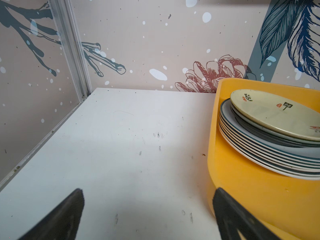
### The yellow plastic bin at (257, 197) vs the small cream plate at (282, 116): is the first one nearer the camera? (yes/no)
yes

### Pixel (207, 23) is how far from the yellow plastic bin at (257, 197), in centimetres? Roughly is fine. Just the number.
40

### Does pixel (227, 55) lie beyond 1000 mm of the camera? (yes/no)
no

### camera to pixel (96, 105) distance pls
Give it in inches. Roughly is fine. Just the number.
15

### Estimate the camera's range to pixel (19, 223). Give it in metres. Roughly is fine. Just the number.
0.16

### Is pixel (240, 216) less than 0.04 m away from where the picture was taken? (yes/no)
no

